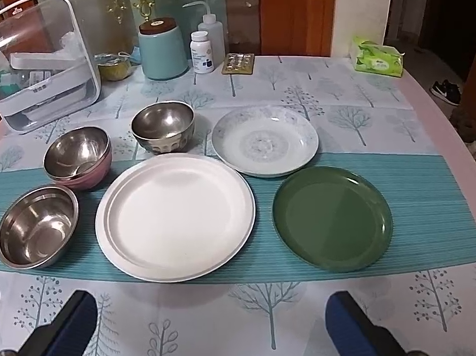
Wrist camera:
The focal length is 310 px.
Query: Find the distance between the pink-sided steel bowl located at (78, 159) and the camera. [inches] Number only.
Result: 19.7
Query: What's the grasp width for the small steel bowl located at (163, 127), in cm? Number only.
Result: 10.9
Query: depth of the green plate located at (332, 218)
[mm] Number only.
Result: 414
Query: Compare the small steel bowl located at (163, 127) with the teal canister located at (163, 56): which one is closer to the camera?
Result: small steel bowl
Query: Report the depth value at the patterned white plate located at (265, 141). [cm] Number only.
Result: 52.1
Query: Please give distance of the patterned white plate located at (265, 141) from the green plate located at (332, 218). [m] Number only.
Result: 0.186
